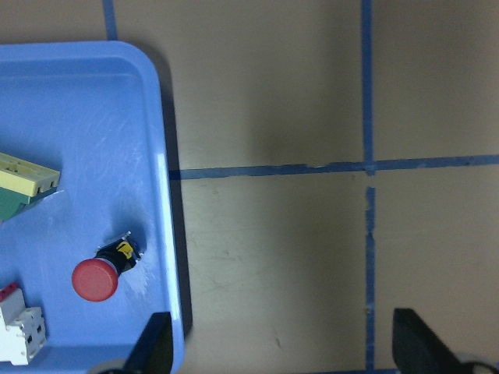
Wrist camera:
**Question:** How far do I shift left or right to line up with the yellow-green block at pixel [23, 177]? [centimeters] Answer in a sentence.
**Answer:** The left-right offset of the yellow-green block at pixel [23, 177] with respect to the end effector is 21.3 centimeters left.

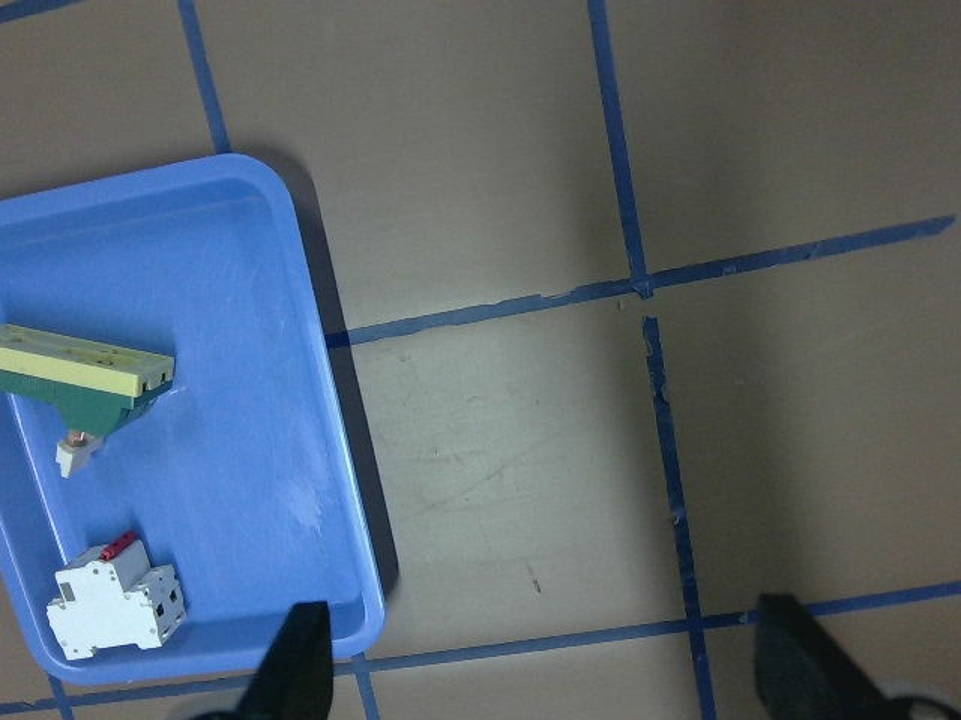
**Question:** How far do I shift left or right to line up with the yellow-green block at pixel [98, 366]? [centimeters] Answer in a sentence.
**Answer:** The left-right offset of the yellow-green block at pixel [98, 366] with respect to the end effector is 24.8 centimeters left.

